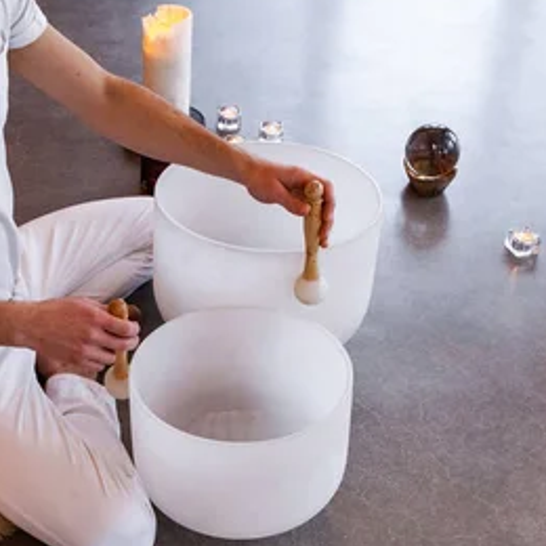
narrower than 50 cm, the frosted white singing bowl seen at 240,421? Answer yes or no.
Yes.
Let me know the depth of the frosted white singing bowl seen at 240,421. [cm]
273.6
